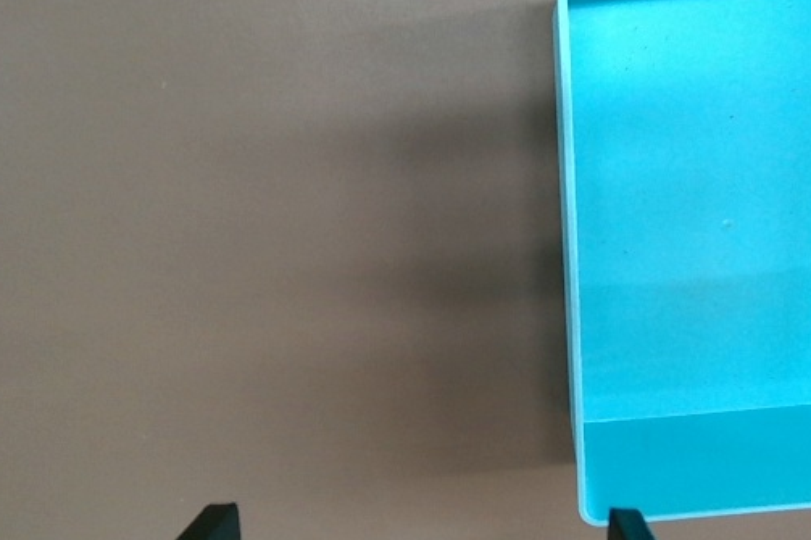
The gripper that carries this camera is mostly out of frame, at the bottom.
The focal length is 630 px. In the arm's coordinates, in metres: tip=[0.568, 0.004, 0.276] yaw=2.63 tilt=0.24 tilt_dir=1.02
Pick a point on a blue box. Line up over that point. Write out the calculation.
Blue box: at (769, 102)
Going straight down, the gripper lands at: (454, 240)
Error right in the picture ≈ 0.201 m
Error up in the picture ≈ 0.090 m
Picture right, in the arm's axes = (cos(yaw), sin(yaw)) = (cos(2.63), sin(2.63)) = (-0.872, 0.490)
Picture up, in the arm's axes = (-sin(yaw), cos(yaw)) = (-0.490, -0.872)
Move = error right × picture right + error up × picture up = 0.201 × (-0.872, 0.490) + 0.090 × (-0.490, -0.872) = (-0.219, 0.020) m
Target = tip + move = (0.568, 0.004) + (-0.219, 0.020) = (0.349, 0.024) m
Length of the move = √((-0.219)² + 0.020²) = 0.220 m
Already lined up (within 0.02 m)? 0.220 ≥ 0.02, so no
